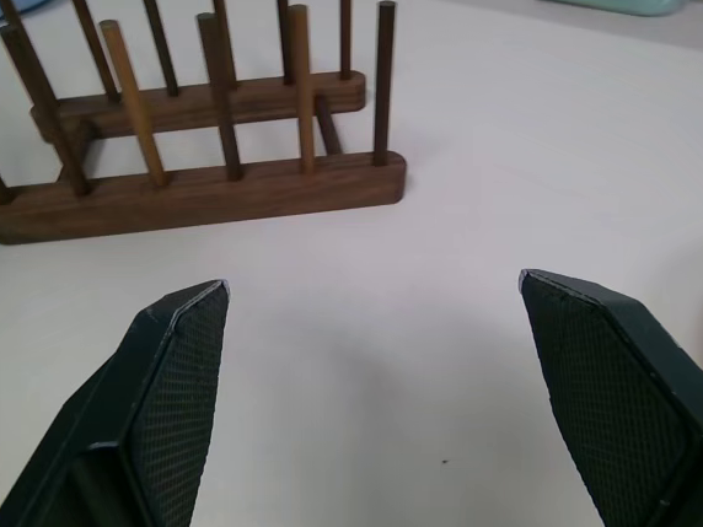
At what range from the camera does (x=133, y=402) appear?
0.198 ft

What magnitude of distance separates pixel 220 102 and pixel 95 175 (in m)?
0.110

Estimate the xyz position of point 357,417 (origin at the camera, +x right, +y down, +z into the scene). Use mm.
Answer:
(2, 51, 161)

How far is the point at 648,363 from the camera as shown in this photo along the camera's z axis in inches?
2.61

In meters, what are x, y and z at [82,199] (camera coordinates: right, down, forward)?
(-0.129, -0.031, 0.226)

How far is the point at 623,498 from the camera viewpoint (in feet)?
0.230

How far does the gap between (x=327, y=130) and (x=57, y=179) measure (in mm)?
153

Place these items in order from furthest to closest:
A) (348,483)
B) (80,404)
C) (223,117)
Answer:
(223,117) > (348,483) > (80,404)

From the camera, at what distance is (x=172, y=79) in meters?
0.295

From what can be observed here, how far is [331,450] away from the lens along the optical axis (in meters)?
0.154

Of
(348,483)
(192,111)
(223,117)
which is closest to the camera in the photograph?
(348,483)

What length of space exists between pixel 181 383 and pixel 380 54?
0.181 m

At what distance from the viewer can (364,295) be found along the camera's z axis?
204 millimetres

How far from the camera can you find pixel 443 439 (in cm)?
15.2

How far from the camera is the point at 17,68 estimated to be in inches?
7.30

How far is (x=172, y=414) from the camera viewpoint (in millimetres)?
69

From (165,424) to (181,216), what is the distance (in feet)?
0.610

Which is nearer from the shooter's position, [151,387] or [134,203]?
[151,387]

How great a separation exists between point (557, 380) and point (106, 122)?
294 millimetres

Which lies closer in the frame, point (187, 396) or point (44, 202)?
point (187, 396)

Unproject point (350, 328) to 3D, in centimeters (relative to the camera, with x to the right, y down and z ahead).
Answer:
(0.0, 2.5, 18.8)

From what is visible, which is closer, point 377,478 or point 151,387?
point 151,387

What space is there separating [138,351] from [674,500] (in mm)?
73
